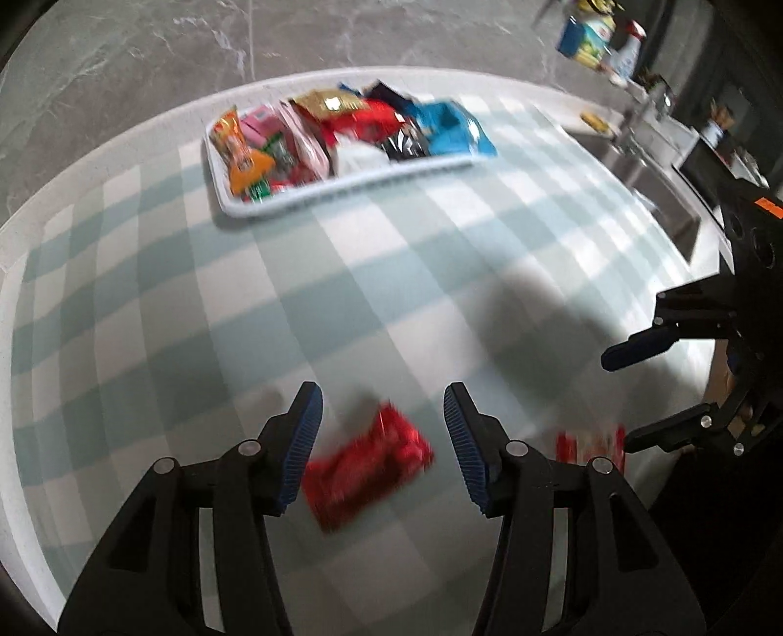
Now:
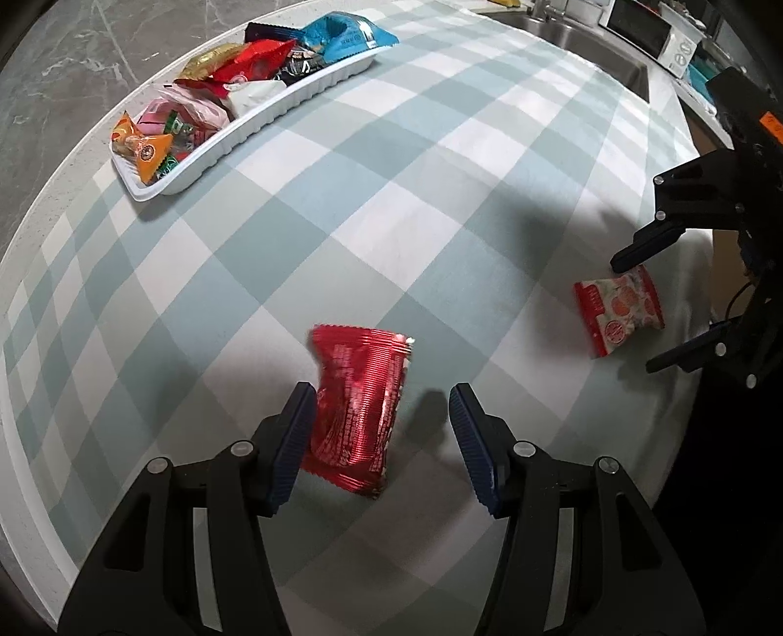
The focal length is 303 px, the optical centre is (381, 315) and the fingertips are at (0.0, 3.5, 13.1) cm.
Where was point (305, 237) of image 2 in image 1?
[364, 321]
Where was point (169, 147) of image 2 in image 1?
[267, 171]
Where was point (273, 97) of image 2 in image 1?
[374, 169]
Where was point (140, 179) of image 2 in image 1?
[229, 186]
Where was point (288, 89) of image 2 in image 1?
[389, 168]
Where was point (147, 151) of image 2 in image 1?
[245, 163]
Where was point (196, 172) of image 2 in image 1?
[282, 206]
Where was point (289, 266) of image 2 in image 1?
[342, 341]
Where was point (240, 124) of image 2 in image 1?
[337, 183]
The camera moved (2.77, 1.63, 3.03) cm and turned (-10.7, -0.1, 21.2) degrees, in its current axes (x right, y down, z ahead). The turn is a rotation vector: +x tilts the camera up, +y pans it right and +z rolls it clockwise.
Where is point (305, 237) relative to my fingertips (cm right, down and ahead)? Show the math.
Match in image 1: (364, 321)
Lens distortion: small
Corrected for the turn = (364, 321) rotated by (10.7, 0.1, -21.2) degrees = (357, 271)
Parallax in x = 357 - 305 = 52 px
Pixels from centre = 357 - 381 = -24 px
Depth = (focal length * move right - pixels from centre * move ahead) / parallax = (303 * 2.77 - (-24) * 3.03) / 52 = (839.31 - (-72.72)) / 52 = 912.03 / 52 = 17.5 cm
Right of the camera ≈ -4.6 cm
Down from the camera ≈ -4.8 cm
Offset = (right, down, depth) - fingertips = (-4.6, -4.8, 17.5) - (0.0, 3.5, 13.1) = (-4.6, -8.3, 4.4) cm
Between the fingers? no
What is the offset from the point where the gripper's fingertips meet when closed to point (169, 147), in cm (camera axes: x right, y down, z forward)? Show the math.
Match in image 1: (267, 171)
Lens distortion: too large to triangulate
Estimated depth ≈ 16.8 cm
Right of the camera ≈ -16.8 cm
Down from the camera ≈ -13.3 cm
Offset = (right, down, depth) - fingertips = (-16.8, -13.3, 16.8) - (0.0, 3.5, 13.1) = (-16.8, -16.8, 3.7) cm
Between the fingers? no
